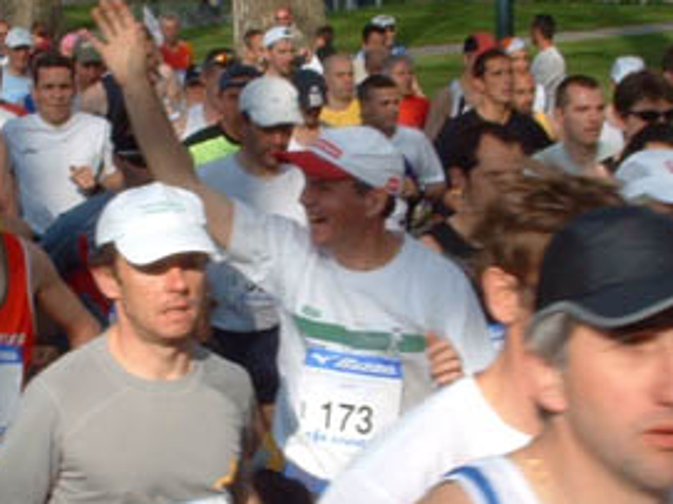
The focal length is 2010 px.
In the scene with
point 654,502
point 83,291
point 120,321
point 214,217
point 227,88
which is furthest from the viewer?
point 227,88

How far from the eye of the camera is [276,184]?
26.3ft

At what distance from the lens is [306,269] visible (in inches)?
214

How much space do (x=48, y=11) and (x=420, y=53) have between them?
505 inches

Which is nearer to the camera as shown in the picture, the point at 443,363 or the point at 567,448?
the point at 567,448

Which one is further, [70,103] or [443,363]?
[70,103]

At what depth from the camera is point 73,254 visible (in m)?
7.32

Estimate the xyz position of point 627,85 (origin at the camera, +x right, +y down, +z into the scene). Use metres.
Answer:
(1.39, -0.80, 9.79)

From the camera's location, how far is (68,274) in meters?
7.46

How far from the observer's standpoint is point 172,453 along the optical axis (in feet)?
14.0

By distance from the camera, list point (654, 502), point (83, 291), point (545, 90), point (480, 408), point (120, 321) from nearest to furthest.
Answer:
point (654, 502) → point (480, 408) → point (120, 321) → point (83, 291) → point (545, 90)

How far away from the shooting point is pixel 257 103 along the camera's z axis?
780 cm

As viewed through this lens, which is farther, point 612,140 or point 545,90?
point 545,90

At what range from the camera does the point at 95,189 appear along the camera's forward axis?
1028cm

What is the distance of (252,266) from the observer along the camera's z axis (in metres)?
5.48

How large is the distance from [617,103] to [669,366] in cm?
753

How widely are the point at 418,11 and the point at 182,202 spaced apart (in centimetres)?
4602

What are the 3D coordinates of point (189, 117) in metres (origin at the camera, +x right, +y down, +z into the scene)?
(-1.03, -0.94, 14.09)

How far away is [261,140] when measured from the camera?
7.96m

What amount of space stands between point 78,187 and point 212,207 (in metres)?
4.88

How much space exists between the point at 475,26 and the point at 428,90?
45.8 ft

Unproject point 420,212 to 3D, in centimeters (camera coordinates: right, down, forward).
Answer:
(58, -27, 1395)

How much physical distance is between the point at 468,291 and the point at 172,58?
541 inches
